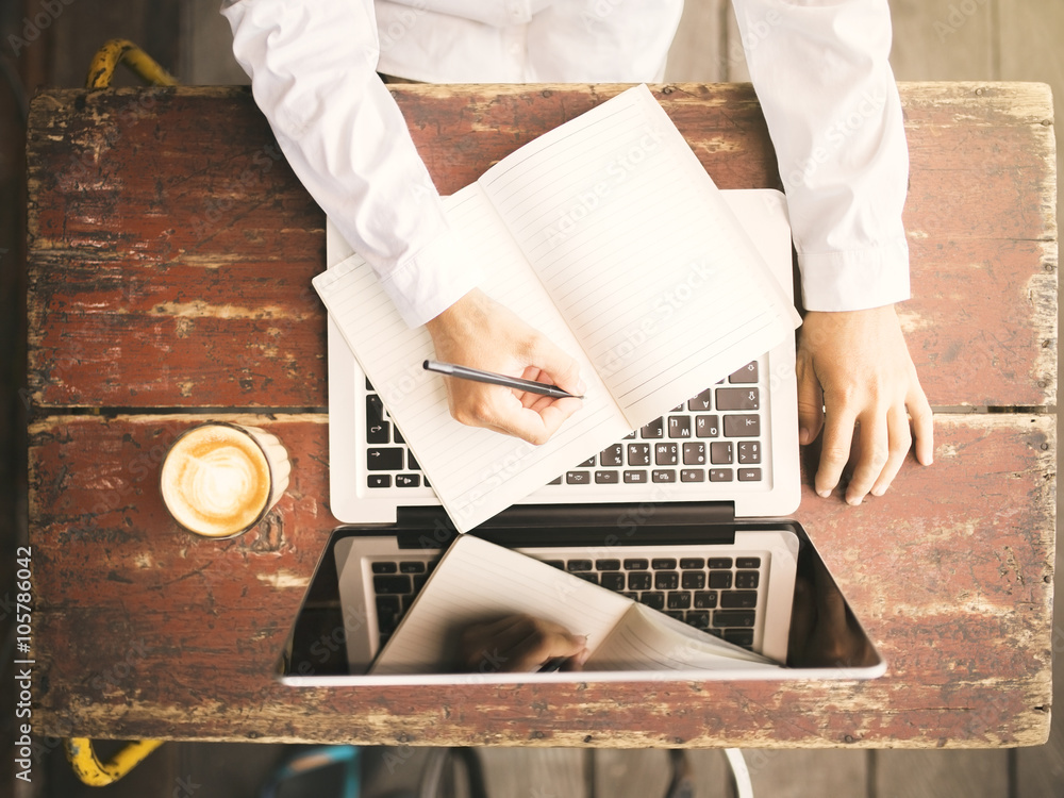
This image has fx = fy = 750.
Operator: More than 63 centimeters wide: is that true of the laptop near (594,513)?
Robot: no
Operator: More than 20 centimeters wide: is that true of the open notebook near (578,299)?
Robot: yes
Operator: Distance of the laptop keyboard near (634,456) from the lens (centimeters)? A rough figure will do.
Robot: 52 centimeters
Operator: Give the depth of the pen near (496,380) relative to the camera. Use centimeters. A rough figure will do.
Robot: 47 centimeters
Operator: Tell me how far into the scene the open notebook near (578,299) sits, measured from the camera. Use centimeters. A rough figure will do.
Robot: 51 centimeters
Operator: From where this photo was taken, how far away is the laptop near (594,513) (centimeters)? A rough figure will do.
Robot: 51 centimeters
